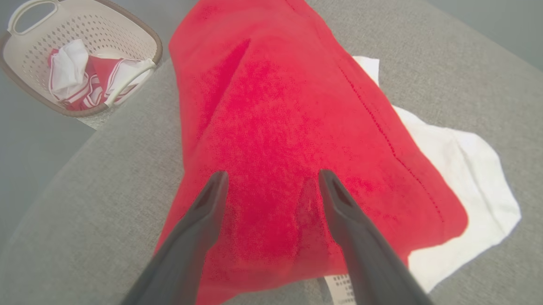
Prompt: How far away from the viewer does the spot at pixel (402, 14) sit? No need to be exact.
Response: 0.22 m.

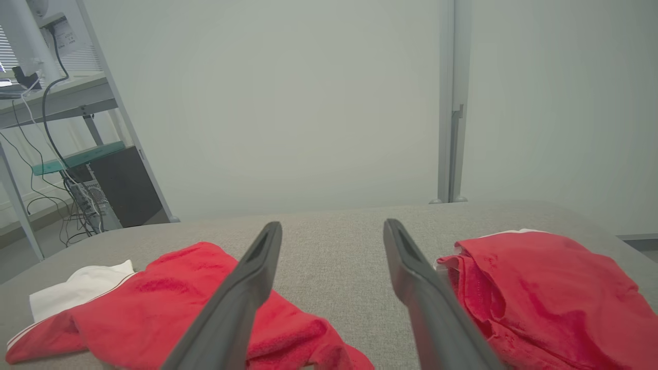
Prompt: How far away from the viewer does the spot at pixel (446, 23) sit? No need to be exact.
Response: 0.58 m.

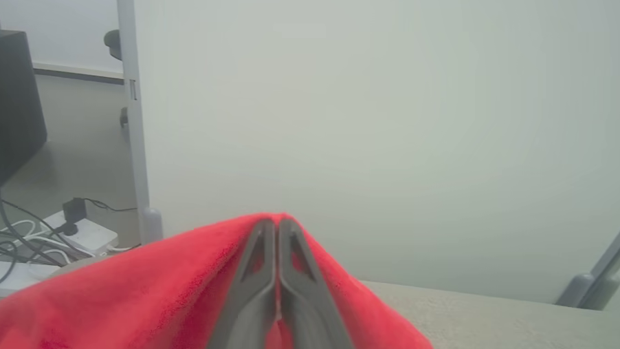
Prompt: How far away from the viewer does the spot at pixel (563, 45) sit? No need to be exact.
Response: 0.57 m.

